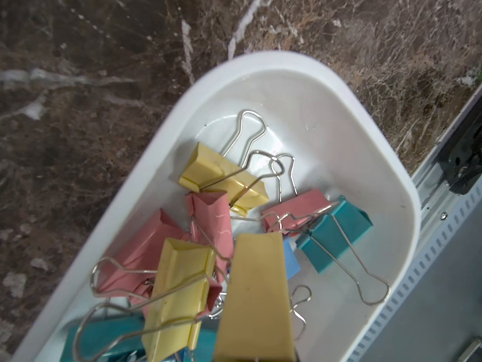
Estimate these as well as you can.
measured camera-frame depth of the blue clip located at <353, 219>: 5.8 inches
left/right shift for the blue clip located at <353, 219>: Right by 2.6 inches
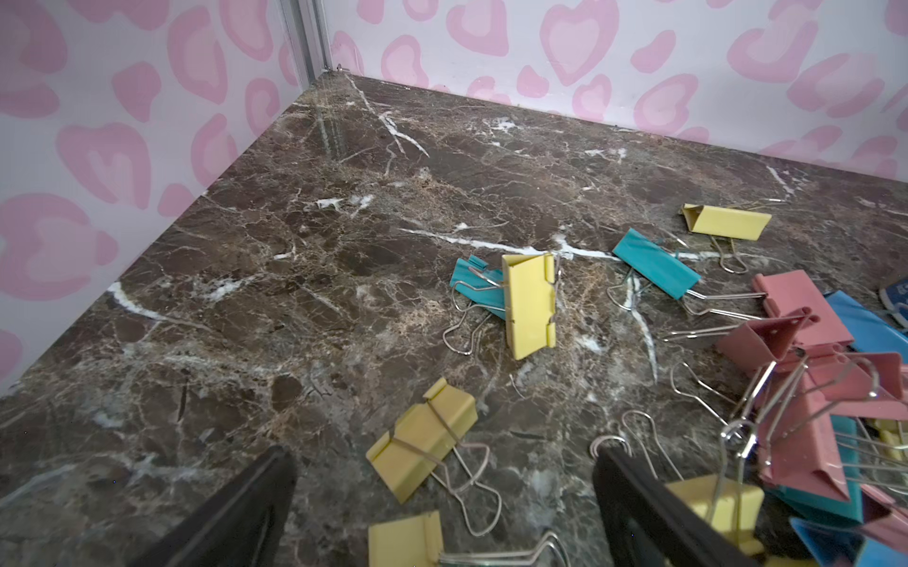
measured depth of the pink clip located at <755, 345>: 6.3 inches
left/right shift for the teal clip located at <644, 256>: Right by 5.5 inches
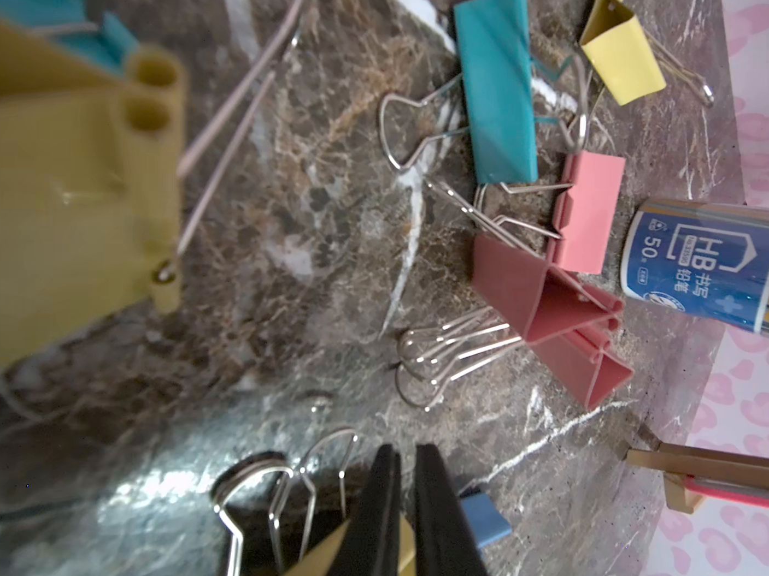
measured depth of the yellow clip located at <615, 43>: 5.8 inches
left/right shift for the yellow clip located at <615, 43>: Right by 3.3 inches
